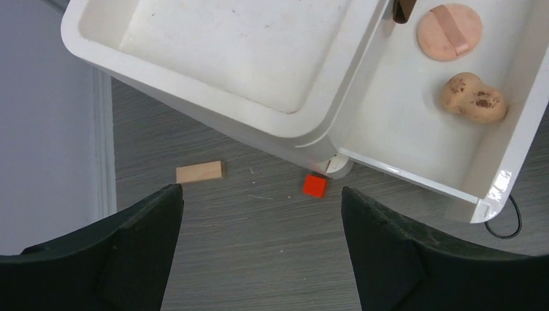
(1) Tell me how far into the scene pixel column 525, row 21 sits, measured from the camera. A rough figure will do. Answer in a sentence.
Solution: Pixel column 525, row 21 sits about 31 cm away.
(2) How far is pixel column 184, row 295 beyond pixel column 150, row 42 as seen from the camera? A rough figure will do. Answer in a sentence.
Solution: Pixel column 184, row 295 is 21 cm farther back.
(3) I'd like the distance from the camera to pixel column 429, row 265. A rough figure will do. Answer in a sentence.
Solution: The camera is 7 cm from pixel column 429, row 265.
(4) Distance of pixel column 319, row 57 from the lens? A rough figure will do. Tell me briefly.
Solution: Roughly 20 cm.
